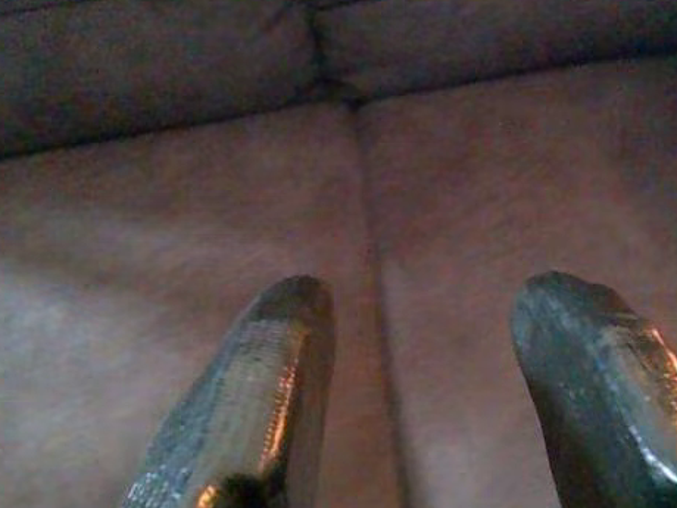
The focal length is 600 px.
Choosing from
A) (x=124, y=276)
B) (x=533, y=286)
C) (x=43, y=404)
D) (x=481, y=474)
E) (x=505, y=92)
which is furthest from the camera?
(x=505, y=92)

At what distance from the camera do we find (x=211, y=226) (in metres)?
0.459

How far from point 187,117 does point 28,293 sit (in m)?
0.209

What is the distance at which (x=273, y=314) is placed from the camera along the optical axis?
0.255 ft

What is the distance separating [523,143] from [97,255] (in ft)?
1.092

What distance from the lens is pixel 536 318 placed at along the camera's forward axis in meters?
0.087

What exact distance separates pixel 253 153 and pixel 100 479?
28.0 cm

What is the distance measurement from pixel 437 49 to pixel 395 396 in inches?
13.04

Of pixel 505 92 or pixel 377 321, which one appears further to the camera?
pixel 505 92

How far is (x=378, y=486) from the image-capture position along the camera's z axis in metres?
0.318

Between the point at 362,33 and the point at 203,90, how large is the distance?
0.497 feet

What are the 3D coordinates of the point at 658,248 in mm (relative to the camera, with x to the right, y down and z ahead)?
(200, -4, 359)

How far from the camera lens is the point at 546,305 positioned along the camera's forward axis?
0.082m

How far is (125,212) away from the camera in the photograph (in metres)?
0.485

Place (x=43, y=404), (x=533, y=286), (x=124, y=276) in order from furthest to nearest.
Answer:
(x=124, y=276), (x=43, y=404), (x=533, y=286)

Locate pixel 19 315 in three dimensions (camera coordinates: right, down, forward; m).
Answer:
(-0.219, 0.043, 0.430)

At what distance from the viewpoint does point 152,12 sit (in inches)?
20.39

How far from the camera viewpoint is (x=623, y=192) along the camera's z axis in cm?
39.7

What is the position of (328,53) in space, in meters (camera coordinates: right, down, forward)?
(-0.008, -0.184, 0.554)

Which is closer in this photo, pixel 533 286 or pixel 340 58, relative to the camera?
pixel 533 286

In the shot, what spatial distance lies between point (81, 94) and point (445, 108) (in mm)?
320

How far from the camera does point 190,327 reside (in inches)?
15.60

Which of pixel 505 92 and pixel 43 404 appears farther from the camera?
pixel 505 92
